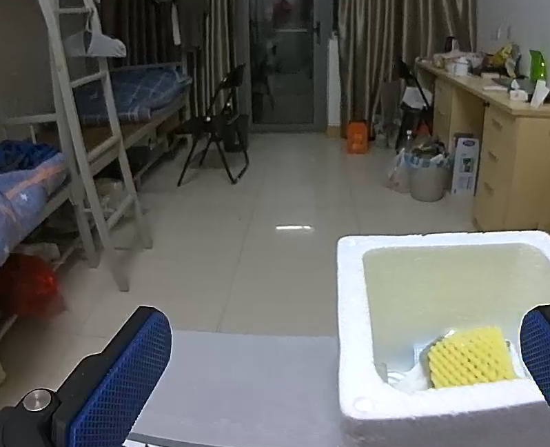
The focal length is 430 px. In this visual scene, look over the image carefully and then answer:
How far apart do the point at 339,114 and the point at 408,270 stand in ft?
11.508

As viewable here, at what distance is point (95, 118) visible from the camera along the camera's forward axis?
8.585ft

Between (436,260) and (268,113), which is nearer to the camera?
(436,260)

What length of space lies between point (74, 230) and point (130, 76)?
165.7 cm

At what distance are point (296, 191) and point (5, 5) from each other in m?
2.372

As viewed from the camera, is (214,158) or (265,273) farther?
(214,158)

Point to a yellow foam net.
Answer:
(469, 357)

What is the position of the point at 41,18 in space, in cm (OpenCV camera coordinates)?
(-181.8, -144.0, 256.6)

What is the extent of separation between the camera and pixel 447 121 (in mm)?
2457

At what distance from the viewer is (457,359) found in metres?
0.295

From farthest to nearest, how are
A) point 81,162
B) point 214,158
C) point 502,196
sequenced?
point 214,158 > point 502,196 > point 81,162

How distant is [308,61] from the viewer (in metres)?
3.587

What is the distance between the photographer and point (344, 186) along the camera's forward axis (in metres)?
2.716

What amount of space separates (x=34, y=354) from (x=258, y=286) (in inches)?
39.21

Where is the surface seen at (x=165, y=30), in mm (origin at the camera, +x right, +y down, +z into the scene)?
(-1006, -1637, 3357)

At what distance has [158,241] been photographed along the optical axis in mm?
2186

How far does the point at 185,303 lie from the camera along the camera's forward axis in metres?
1.726

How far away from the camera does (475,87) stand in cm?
194.7
